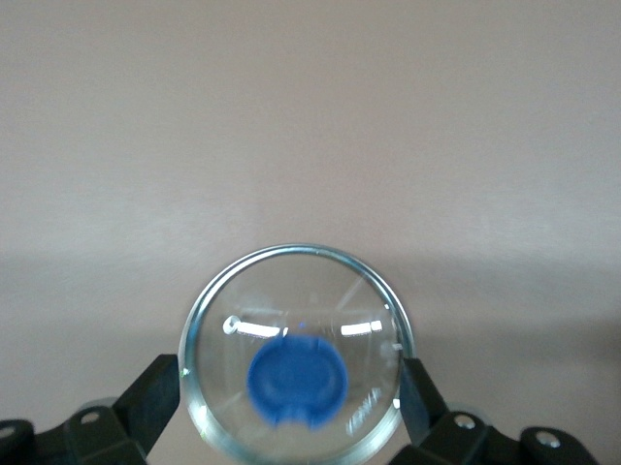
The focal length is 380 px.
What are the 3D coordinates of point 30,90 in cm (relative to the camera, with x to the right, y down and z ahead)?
(-22.1, -11.4, 29.2)

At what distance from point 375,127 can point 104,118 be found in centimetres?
21.2

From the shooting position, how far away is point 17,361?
0.924 ft

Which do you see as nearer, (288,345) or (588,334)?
(288,345)

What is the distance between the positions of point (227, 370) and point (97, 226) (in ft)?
0.489

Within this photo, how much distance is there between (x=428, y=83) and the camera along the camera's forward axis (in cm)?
29.5

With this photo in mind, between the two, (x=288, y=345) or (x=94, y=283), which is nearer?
(x=288, y=345)

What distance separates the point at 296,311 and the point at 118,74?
0.232 meters

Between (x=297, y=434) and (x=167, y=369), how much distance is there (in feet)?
0.588

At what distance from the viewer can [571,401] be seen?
0.284 m

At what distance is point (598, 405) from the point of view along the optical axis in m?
0.283

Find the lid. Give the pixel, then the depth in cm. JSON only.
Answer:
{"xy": [319, 290], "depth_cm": 28.6}

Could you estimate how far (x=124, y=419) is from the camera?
11.1 cm

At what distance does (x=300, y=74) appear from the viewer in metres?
0.294

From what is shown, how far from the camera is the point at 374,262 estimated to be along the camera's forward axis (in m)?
0.288

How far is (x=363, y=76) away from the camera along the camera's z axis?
0.294 metres

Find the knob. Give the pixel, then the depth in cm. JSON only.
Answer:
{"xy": [297, 379], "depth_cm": 23.0}

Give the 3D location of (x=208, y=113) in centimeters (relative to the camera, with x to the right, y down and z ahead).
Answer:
(-8.2, -9.6, 29.2)
